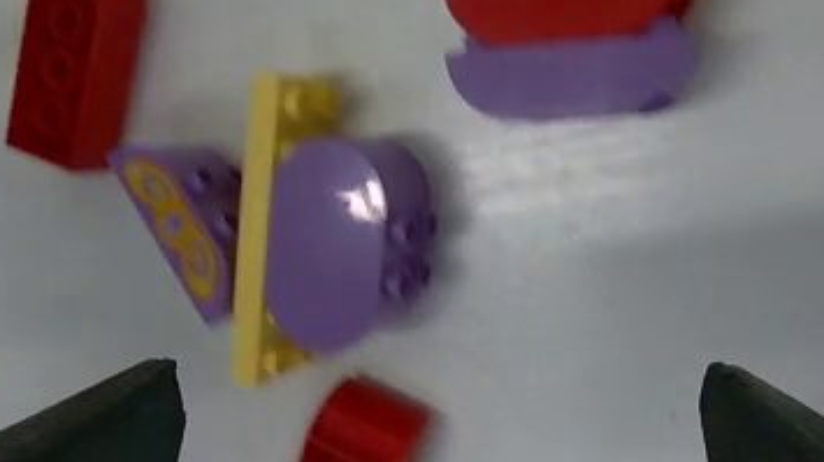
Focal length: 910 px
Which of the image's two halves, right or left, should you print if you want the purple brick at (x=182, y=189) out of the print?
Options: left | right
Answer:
right
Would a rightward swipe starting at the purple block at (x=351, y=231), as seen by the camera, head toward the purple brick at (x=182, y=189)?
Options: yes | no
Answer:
no
